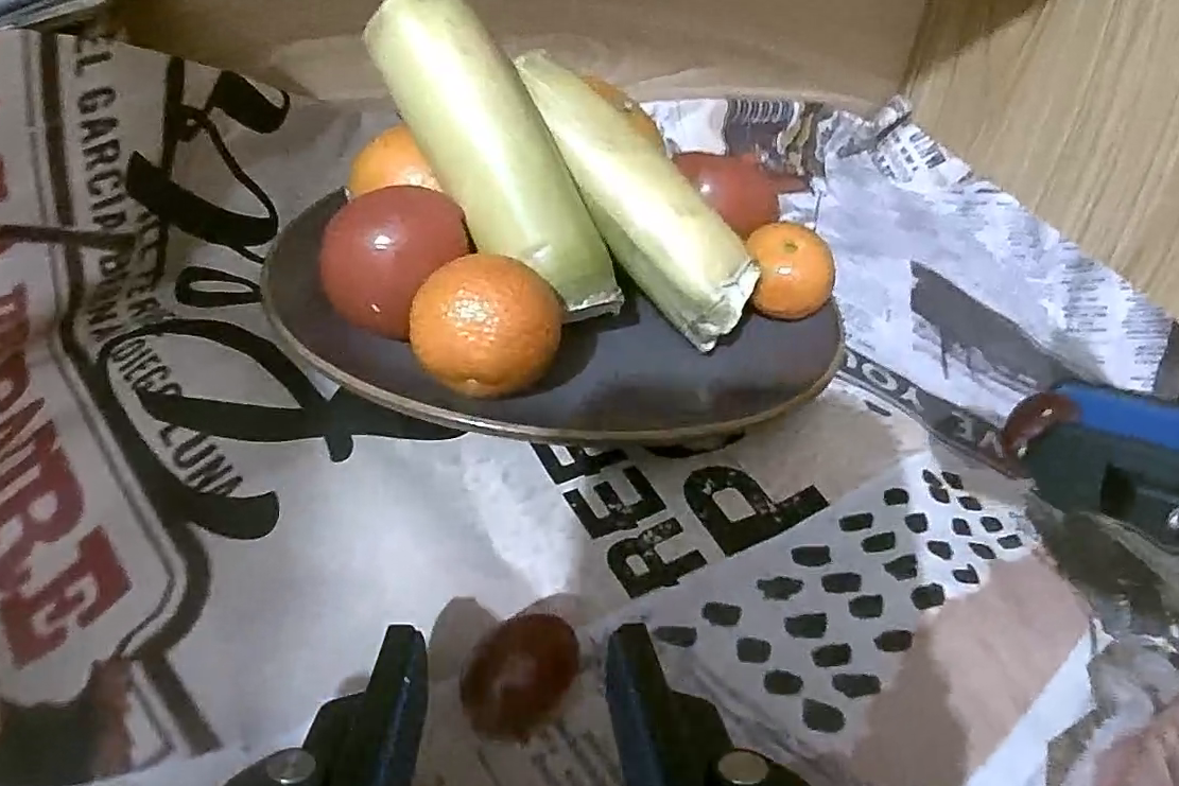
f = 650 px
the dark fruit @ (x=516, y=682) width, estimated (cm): 2
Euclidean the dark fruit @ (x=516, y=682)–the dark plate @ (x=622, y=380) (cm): 10
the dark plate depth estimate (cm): 18
